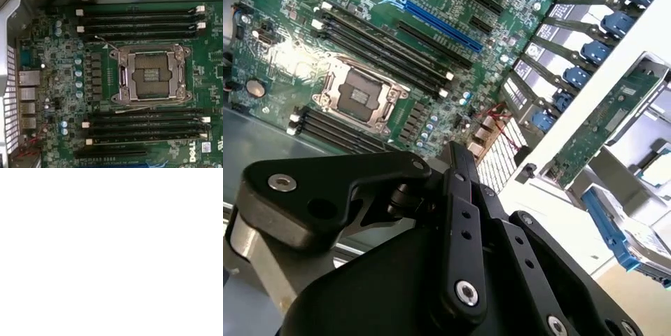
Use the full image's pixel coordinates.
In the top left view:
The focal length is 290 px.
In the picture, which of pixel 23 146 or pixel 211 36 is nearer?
pixel 23 146

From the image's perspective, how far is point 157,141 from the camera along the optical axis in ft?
1.189

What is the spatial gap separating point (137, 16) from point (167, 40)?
0.049 metres

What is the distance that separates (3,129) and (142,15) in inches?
9.21

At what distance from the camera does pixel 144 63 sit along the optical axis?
14.32 inches

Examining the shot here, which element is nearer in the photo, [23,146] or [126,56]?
[23,146]

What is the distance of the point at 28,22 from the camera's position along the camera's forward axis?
29.2cm

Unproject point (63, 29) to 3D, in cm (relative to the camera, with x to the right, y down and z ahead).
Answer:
(-6.0, -6.7, 35.4)

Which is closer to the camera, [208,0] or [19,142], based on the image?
[19,142]

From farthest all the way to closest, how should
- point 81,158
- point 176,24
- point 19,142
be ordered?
point 176,24, point 81,158, point 19,142

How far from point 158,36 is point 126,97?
8.6 cm

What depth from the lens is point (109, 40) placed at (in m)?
0.360

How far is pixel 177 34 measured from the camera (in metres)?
0.370

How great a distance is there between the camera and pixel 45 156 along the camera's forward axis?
1.141ft

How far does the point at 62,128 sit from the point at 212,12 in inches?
9.39

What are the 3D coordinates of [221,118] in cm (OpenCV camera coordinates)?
(13.9, 4.4, 37.8)

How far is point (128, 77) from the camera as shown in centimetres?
35.8

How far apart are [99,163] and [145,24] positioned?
0.183m

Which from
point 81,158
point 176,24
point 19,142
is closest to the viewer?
point 19,142

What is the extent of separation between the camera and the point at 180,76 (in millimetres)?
367

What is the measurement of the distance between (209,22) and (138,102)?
135 millimetres

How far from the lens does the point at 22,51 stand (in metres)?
0.338

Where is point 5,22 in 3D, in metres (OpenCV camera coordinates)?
(-0.083, -0.048, 0.216)
